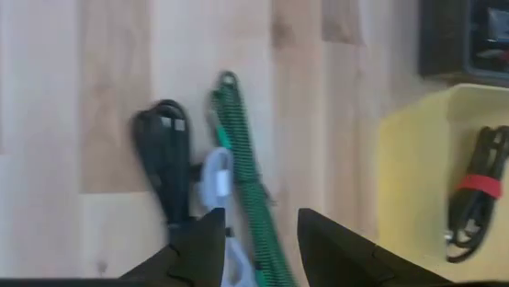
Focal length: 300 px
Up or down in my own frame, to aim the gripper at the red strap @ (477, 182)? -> Down.
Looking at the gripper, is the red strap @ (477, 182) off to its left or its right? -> Right.
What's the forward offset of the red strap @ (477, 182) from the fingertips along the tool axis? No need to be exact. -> 13 centimetres.
